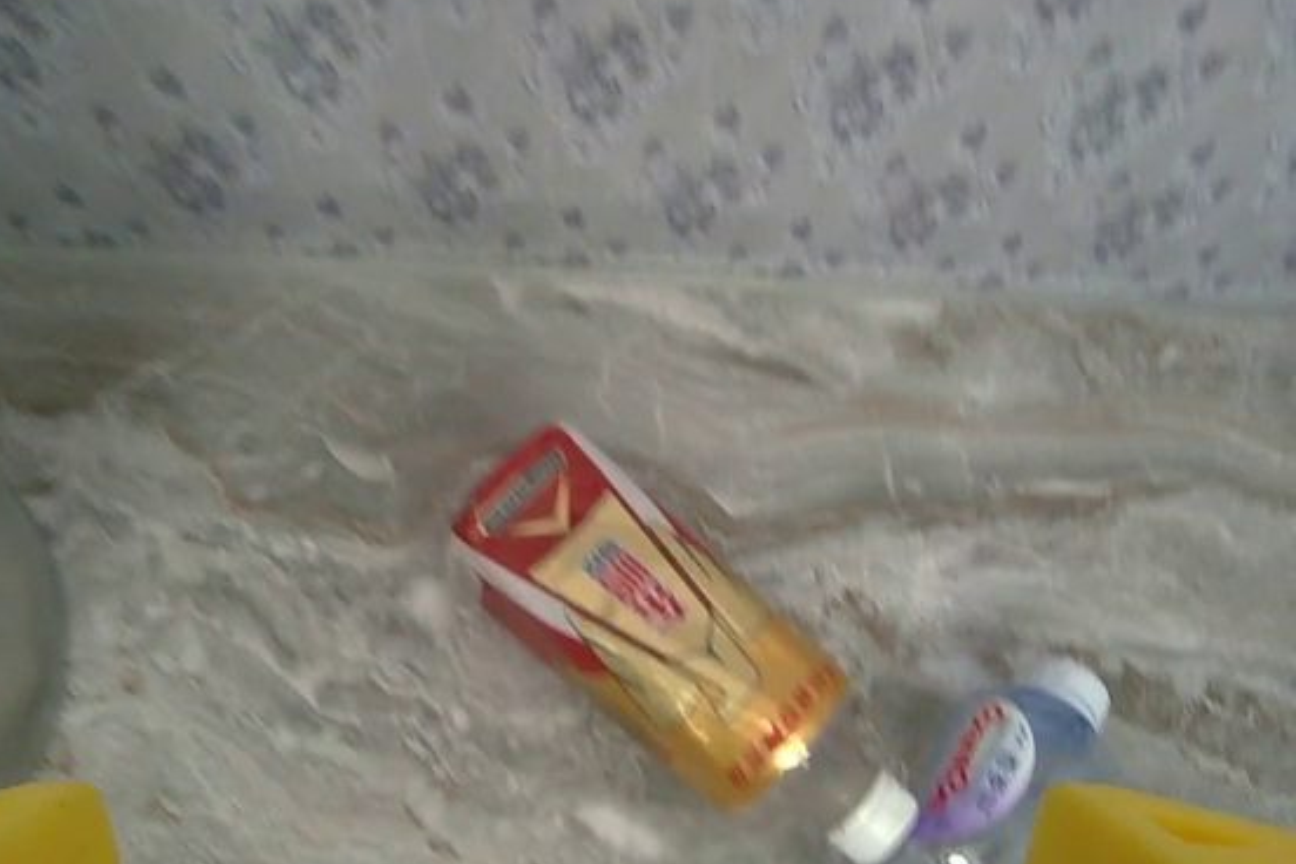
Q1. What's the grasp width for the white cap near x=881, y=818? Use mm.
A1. 19 mm

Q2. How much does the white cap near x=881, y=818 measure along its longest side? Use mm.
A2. 29 mm

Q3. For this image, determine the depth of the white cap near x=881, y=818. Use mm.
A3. 300 mm

